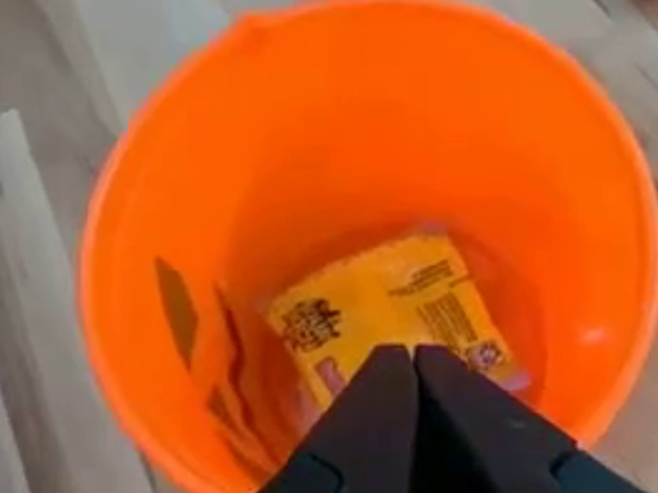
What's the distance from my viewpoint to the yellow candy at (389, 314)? 29.8 cm
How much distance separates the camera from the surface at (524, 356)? 29.1 cm
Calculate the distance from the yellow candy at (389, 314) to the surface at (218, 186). 8.1 cm
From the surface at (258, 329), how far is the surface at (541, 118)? 13.1 cm
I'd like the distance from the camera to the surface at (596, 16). 34.7 cm
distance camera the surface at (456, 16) 22.4 cm
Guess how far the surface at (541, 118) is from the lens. 23.1 cm
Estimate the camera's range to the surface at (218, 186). 26.2 cm
